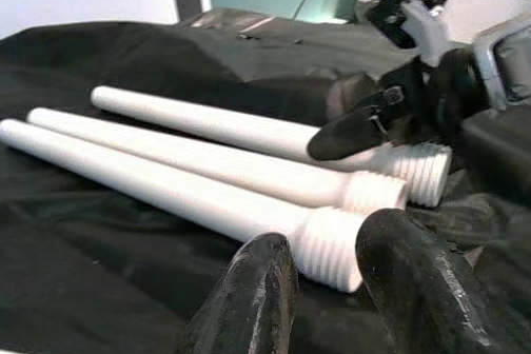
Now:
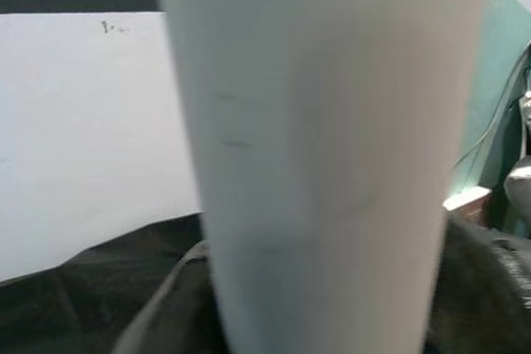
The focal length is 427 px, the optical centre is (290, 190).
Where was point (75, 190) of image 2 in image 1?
out of view
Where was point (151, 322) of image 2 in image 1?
on the gripper
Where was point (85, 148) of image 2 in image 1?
out of view
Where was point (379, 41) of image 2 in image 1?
out of view
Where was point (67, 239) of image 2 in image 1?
out of view
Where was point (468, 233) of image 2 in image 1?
on the gripper
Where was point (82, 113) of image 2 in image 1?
out of view
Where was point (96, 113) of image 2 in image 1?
out of view
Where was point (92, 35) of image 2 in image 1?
out of view
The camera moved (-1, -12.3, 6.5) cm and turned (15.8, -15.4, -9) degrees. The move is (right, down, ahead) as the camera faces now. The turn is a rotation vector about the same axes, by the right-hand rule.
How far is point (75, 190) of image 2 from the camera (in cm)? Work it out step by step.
Same point in image 1: out of view, so can't triangulate
Depth ≈ 52.7 cm
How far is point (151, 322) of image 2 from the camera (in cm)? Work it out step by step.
Same point in image 1: it moves with the camera, so can't triangulate
Depth ≈ 6.1 cm
